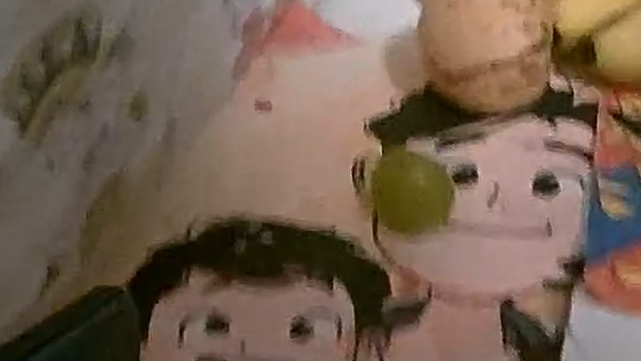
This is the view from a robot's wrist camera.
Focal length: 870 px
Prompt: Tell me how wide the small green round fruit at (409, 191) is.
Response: 27 millimeters

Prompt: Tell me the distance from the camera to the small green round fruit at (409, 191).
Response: 259 millimeters

